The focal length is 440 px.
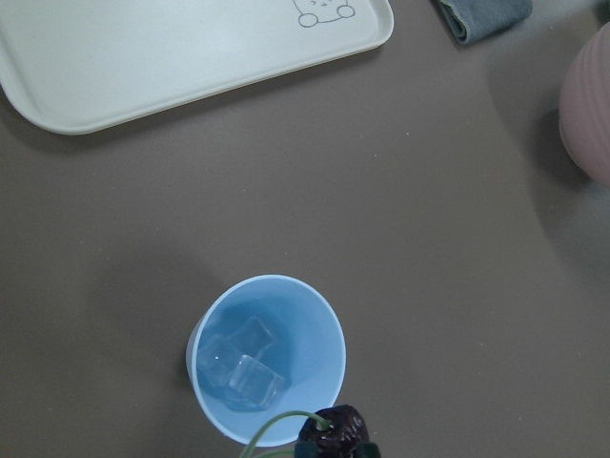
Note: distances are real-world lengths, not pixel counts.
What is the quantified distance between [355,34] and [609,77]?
215mm

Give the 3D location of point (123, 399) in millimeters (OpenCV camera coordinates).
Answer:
(-102, 94, 249)

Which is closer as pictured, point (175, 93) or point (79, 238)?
point (79, 238)

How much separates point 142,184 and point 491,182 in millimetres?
302

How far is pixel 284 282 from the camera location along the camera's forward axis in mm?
219

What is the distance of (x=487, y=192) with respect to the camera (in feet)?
1.320

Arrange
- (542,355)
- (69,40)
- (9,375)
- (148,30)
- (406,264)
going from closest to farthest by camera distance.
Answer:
(9,375) → (69,40) → (148,30) → (406,264) → (542,355)

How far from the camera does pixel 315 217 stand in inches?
12.80

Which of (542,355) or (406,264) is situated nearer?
(406,264)

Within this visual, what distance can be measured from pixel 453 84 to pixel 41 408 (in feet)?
1.333

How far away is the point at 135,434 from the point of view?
248mm

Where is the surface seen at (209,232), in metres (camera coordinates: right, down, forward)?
(-0.063, 0.000, 0.290)

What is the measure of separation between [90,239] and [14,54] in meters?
0.121

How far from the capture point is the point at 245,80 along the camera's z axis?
1.049ft

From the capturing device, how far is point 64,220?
257mm

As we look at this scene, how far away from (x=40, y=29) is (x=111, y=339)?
19.7 centimetres

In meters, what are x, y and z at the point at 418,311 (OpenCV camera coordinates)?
(0.088, 0.062, 0.343)

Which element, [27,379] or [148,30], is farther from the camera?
[148,30]

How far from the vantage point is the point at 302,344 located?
10.03 inches

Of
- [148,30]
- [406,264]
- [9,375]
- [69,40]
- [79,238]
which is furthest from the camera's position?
[406,264]

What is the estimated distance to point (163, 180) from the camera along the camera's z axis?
286 mm

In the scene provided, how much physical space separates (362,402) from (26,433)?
7.90 inches

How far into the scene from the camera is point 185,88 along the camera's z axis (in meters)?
0.304
